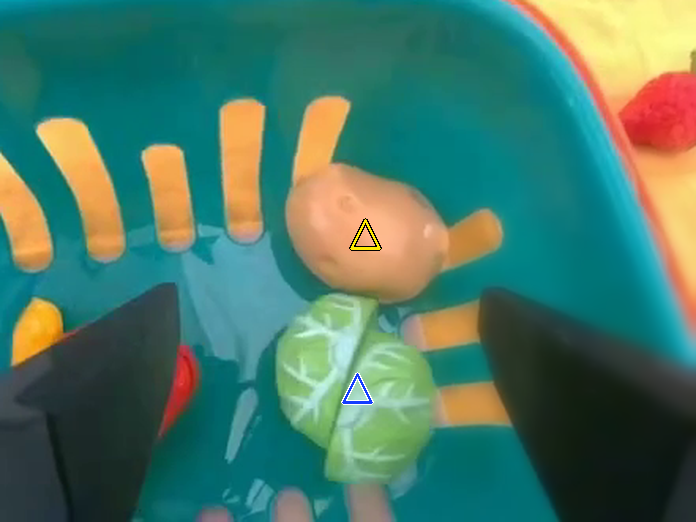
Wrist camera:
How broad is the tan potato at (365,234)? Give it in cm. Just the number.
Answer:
4.2
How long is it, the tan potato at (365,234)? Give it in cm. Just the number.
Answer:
6.1
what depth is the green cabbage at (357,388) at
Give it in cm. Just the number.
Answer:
16.1
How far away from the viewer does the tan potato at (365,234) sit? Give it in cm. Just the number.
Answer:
17.3
